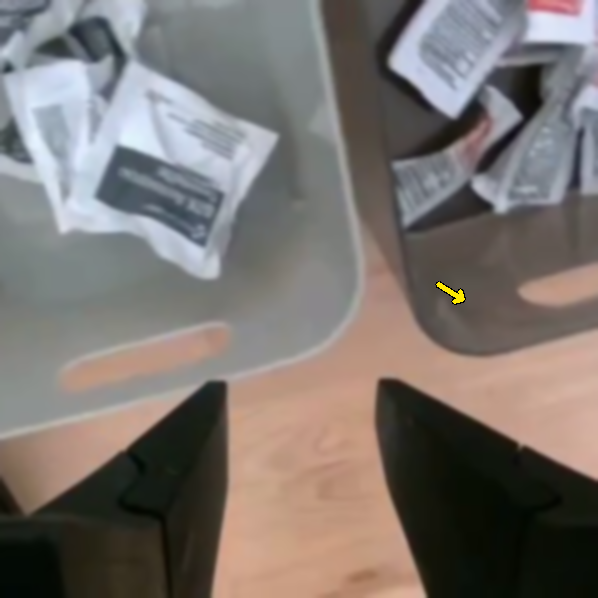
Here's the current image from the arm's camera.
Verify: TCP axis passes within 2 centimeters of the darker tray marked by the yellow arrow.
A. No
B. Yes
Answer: A
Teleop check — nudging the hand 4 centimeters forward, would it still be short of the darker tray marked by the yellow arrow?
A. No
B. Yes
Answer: B
